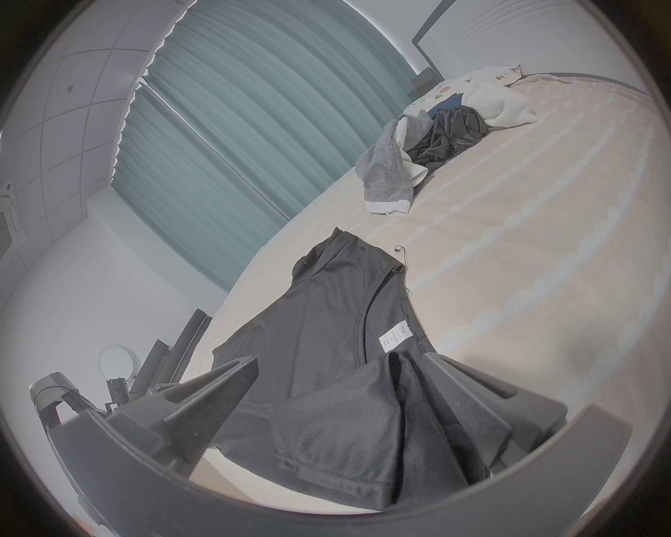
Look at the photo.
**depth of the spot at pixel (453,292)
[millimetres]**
149 millimetres, roughly.

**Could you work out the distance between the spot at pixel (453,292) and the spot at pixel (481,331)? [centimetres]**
roughly 5 centimetres

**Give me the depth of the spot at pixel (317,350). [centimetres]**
22 centimetres or so.

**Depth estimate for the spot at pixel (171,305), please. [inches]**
The camera is 71 inches from the spot at pixel (171,305).

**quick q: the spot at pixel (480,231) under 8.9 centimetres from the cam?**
no

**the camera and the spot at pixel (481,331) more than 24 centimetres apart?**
no

